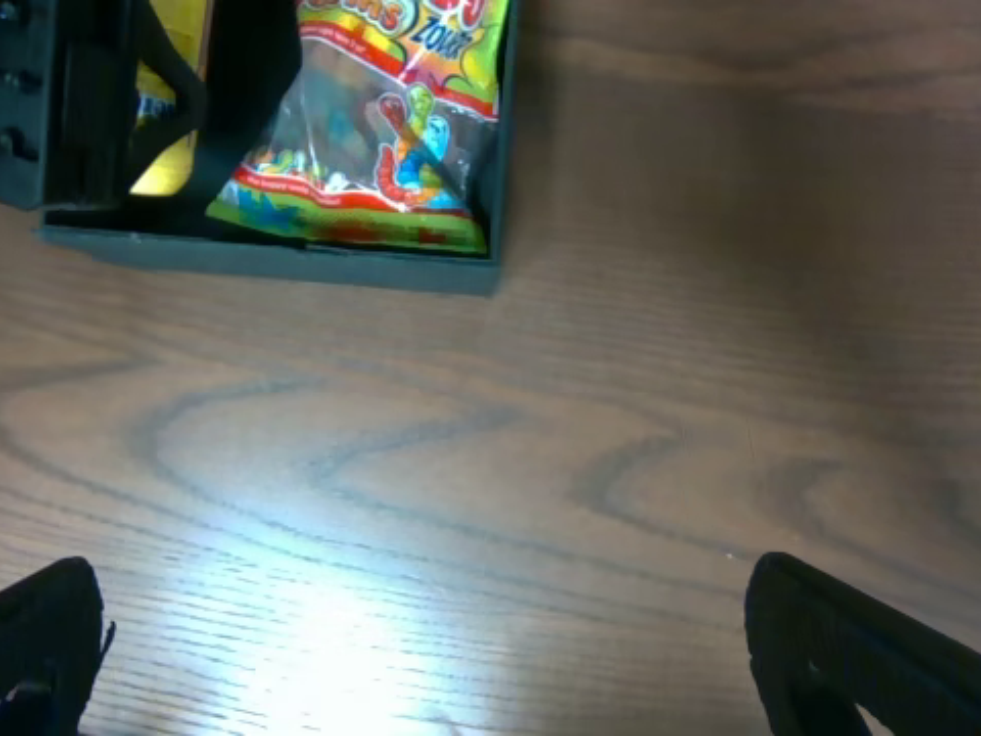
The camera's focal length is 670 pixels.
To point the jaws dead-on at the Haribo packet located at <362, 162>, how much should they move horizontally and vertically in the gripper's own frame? Left by 2.5 centimeters / up by 2.8 centimeters
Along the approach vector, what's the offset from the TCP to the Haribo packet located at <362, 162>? About 25.2 centimeters
